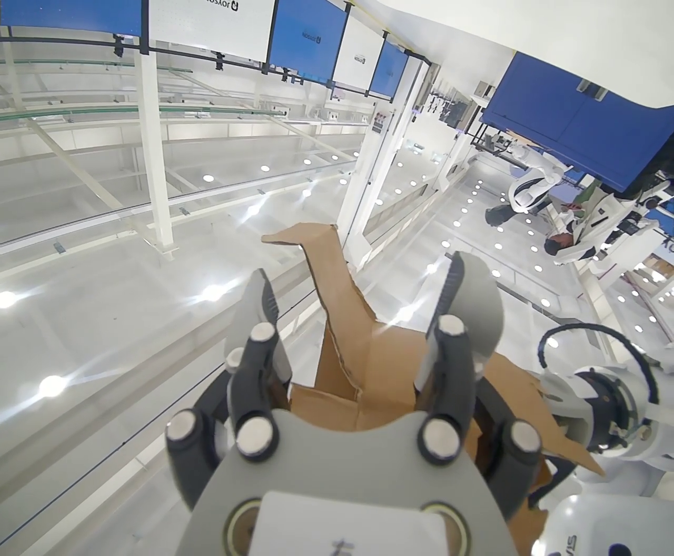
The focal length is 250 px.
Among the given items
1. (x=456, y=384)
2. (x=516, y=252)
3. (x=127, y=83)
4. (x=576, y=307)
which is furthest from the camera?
(x=516, y=252)

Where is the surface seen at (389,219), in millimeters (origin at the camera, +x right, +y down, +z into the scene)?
(1153, -1150, 6752)

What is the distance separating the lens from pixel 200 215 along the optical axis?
4556mm

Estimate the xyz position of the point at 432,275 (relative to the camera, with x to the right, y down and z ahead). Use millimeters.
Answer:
(1892, 279, 5589)

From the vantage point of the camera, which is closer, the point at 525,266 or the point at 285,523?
the point at 285,523

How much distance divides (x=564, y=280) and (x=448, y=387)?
7163 mm

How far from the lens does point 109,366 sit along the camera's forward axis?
3009mm

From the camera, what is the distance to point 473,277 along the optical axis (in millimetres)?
95

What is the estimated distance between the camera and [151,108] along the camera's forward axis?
2.79 m

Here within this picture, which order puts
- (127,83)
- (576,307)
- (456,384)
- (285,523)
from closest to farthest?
(285,523)
(456,384)
(127,83)
(576,307)

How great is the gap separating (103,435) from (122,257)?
244.9 centimetres

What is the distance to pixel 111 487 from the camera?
2448 mm

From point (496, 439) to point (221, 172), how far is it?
19.873 ft

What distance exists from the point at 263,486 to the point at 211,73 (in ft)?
18.32

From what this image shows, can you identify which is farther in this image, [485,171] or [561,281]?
[485,171]

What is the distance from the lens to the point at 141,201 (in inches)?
161.04

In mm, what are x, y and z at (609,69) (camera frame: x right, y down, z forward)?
(389, -288, 341)

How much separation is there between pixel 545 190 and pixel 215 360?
4.37m

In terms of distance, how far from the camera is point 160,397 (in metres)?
3.26

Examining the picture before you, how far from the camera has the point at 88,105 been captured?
3250mm

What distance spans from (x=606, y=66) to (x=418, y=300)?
196.72 inches

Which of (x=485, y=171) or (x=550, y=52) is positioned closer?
(x=550, y=52)

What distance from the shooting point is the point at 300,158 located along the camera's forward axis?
20.764 feet
